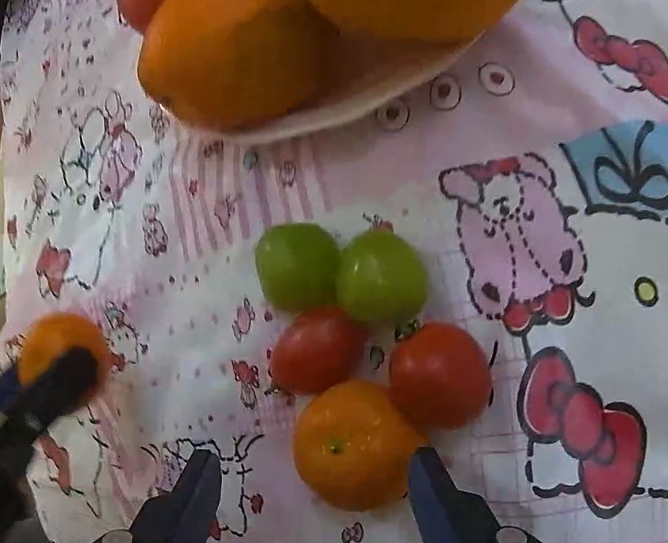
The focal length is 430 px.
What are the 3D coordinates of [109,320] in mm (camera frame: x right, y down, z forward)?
(-125, 23, 212)

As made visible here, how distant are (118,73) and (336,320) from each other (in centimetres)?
24.5

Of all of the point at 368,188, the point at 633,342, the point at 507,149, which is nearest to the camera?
the point at 633,342

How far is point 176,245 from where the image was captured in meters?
0.202

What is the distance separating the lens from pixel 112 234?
8.83 inches

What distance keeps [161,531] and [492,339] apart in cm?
11.6

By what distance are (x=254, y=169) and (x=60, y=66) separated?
0.890ft

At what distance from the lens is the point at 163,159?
0.216m

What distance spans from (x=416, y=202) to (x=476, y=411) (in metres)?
0.077

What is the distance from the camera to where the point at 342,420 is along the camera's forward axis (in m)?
0.127

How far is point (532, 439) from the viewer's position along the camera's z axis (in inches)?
4.77

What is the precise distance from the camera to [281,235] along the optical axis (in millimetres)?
156

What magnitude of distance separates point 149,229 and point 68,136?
14.9 cm

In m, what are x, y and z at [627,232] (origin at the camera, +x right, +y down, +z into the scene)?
(0.096, -0.018, 0.116)

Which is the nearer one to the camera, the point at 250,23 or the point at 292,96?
the point at 250,23

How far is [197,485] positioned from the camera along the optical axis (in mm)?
88

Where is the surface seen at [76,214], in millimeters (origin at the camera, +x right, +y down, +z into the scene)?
(-170, -45, 245)

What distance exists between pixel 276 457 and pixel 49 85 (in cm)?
37.1

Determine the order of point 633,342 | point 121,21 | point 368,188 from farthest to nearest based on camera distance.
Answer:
point 121,21 > point 368,188 > point 633,342

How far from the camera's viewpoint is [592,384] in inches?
4.58

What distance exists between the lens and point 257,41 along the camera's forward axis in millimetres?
131

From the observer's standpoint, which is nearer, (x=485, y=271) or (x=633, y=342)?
(x=633, y=342)

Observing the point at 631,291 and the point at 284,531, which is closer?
the point at 631,291
